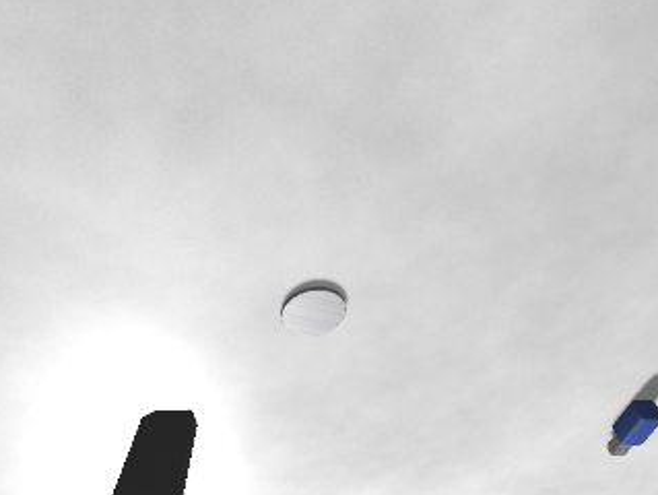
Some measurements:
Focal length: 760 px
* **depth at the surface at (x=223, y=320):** 26.5 centimetres
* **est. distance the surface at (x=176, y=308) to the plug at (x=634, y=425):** 22.1 centimetres
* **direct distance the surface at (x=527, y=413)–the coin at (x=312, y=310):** 13.1 centimetres
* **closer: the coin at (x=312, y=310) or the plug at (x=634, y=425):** the coin
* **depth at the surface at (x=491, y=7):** 20.6 centimetres
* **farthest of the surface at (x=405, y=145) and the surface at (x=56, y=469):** the surface at (x=56, y=469)
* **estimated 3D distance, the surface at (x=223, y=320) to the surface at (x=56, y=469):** 9.9 centimetres
